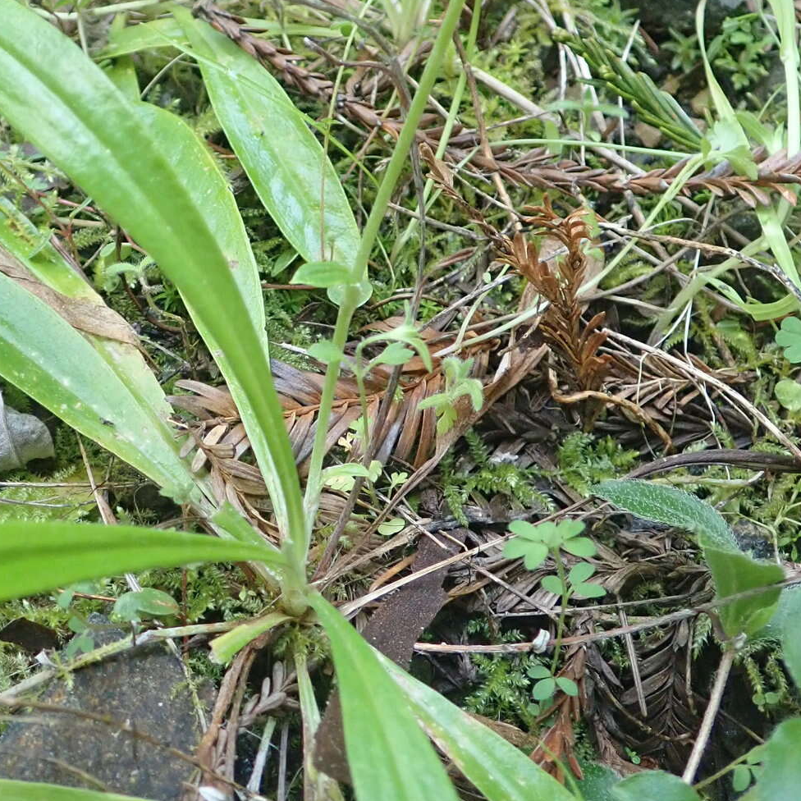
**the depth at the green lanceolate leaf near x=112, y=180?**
246 mm.

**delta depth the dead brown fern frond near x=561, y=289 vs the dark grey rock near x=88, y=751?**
42 mm.

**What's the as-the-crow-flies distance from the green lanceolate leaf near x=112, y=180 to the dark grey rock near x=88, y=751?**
97 mm.

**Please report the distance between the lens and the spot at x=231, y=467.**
281 mm.

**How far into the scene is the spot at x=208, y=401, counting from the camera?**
290 mm.

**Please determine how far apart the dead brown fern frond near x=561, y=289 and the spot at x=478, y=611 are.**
64 mm.

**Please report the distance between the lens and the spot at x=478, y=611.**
268 mm.

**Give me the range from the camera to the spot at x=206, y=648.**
261 mm.

